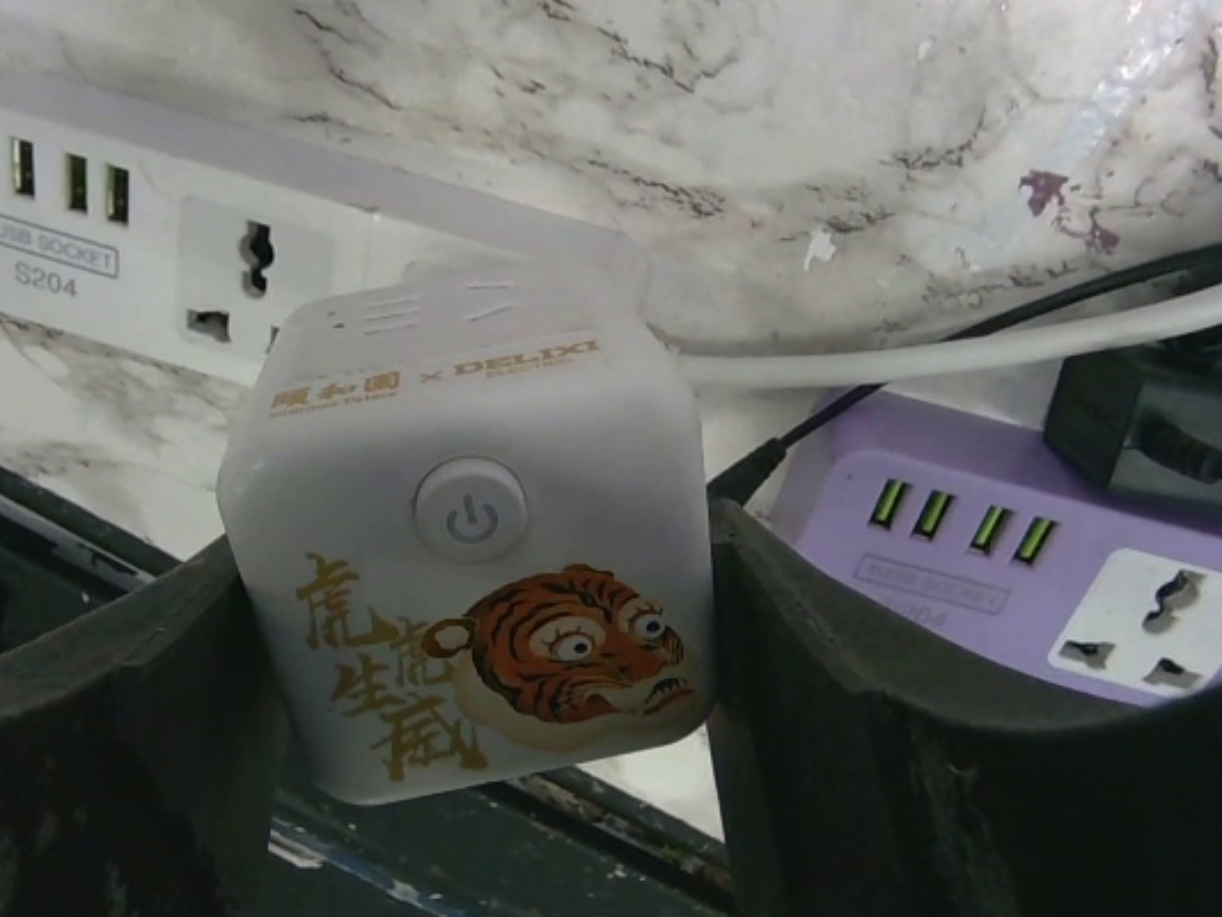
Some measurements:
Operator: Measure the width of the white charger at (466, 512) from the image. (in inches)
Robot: 2.2 inches.
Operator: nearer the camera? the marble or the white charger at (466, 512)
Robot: The white charger.
